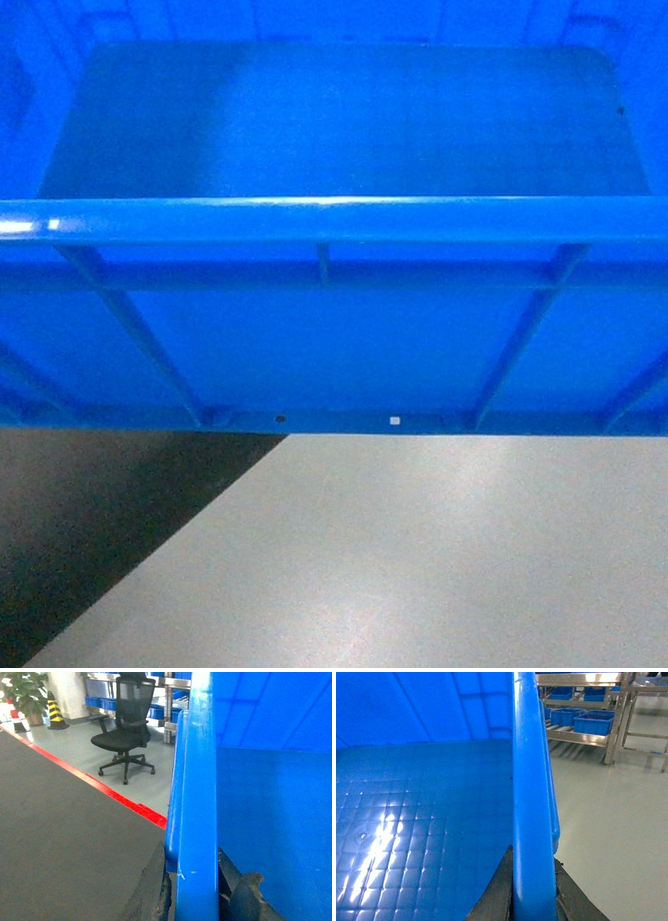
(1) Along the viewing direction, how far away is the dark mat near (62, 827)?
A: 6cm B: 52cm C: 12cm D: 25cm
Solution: B: 52cm
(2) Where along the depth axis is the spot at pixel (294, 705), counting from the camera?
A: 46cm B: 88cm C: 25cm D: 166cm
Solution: C: 25cm
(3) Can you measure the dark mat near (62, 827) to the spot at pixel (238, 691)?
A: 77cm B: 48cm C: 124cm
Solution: B: 48cm
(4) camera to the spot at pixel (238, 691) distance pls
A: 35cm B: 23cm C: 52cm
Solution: B: 23cm
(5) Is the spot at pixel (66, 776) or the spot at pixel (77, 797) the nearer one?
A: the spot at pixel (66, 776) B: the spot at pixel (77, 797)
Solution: B: the spot at pixel (77, 797)
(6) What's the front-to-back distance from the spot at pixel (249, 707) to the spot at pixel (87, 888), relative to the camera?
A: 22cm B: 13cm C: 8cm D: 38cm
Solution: B: 13cm
